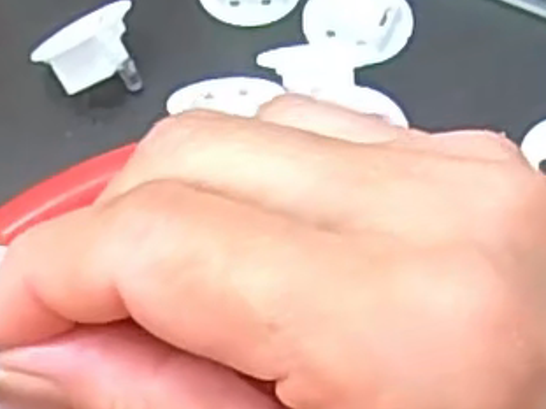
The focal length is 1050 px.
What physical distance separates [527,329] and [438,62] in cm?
20.6

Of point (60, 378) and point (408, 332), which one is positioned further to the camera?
point (60, 378)

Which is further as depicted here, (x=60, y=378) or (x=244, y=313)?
(x=60, y=378)

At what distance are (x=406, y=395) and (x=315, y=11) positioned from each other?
216 mm

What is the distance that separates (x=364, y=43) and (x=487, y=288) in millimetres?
204

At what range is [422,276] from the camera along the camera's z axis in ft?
0.425

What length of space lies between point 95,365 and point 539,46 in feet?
0.688

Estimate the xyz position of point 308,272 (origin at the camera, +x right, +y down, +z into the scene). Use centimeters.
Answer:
(0.4, 0.9, 13.3)

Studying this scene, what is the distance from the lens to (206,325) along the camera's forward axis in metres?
0.138

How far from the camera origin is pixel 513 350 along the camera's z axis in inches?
5.05

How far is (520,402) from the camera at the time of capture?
0.130 metres

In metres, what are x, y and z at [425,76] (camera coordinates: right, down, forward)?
(0.047, -0.039, 0.325)

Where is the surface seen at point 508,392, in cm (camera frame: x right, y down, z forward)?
(2.8, 2.3, 12.8)

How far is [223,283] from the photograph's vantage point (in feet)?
0.448

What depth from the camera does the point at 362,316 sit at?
12.9cm

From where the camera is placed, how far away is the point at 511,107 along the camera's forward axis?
318 mm

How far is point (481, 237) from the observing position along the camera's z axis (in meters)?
0.137

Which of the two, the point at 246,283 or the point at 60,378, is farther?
the point at 60,378

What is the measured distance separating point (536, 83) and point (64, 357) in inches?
7.98

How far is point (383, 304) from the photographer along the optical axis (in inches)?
5.06

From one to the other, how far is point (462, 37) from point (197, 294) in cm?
21.3
